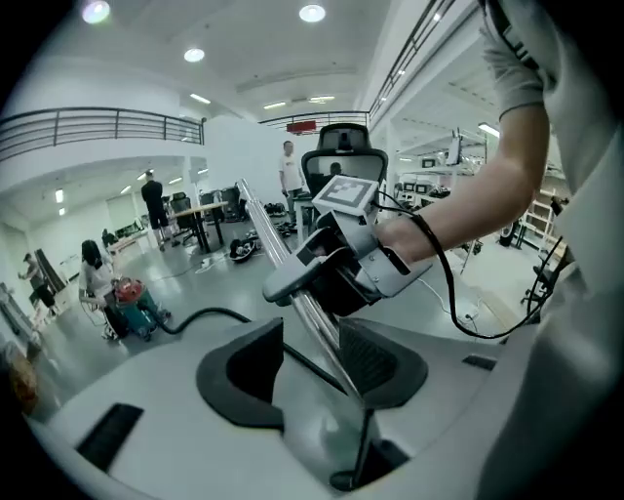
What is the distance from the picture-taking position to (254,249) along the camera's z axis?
219.6 cm

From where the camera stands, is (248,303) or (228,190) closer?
(248,303)

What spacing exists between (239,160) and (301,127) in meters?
2.939

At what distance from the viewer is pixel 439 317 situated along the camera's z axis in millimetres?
875

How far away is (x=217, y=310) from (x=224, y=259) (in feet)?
3.597

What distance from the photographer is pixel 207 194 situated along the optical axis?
4.067 meters

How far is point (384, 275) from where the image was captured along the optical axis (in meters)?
0.145

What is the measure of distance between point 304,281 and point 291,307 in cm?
110.9

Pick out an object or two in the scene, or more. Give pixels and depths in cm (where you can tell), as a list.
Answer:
- hose [212, 311]: 110.2 cm
- vacuum [132, 298]

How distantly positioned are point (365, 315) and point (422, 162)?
2542 mm

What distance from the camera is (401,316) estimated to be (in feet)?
3.165

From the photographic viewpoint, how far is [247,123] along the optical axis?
3669 millimetres

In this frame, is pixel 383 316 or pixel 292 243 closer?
pixel 383 316

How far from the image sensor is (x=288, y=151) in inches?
108.39

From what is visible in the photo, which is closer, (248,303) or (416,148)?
(248,303)

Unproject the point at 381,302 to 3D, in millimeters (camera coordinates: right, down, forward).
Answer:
(586, 467, 1132)

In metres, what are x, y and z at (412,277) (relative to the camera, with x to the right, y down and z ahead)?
(0.107, 0.033, 0.138)

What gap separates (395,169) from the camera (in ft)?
9.509
